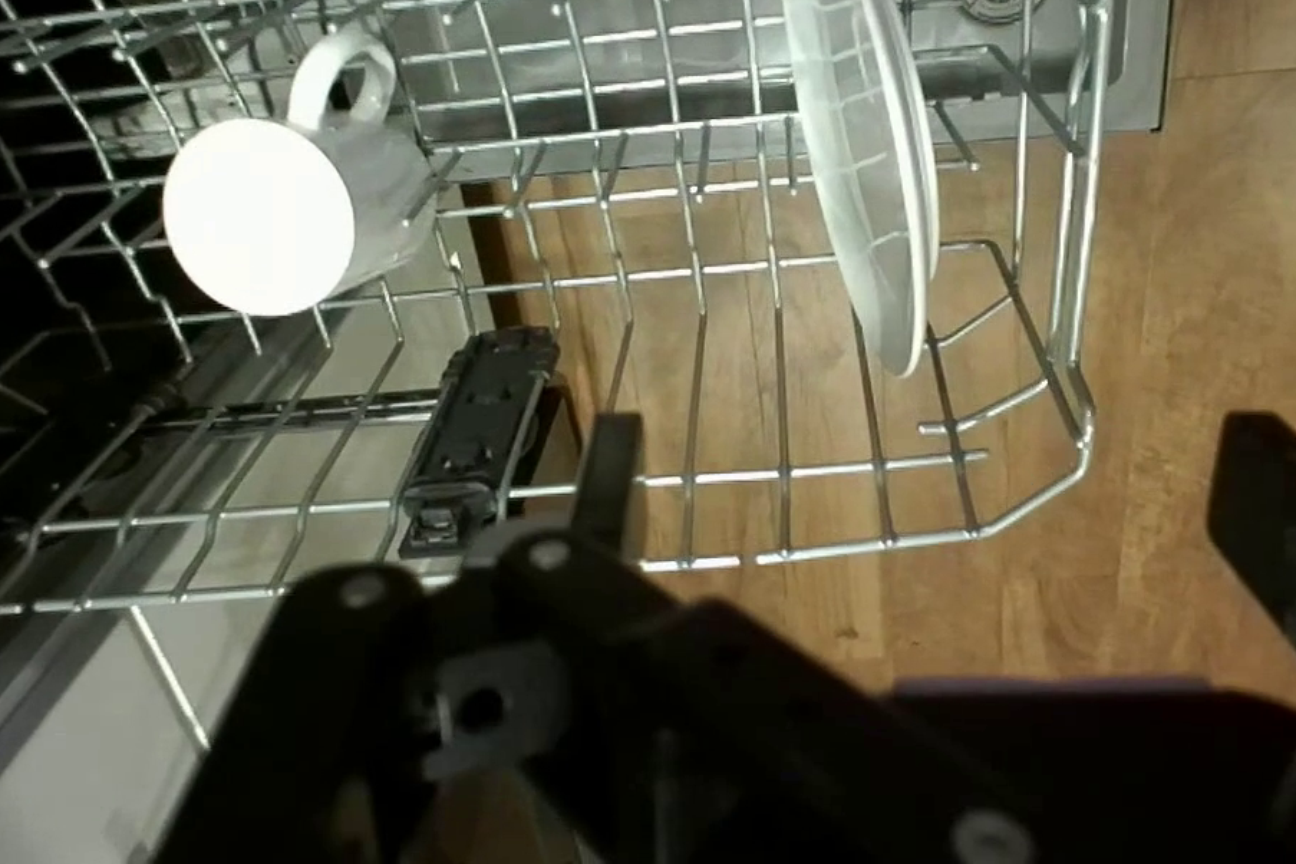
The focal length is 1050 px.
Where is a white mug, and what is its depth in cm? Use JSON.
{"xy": [257, 217], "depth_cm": 43.5}
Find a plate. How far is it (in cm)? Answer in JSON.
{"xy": [853, 119], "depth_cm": 45.8}
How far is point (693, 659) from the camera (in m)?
0.090
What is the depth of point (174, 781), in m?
0.552
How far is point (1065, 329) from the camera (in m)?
0.416
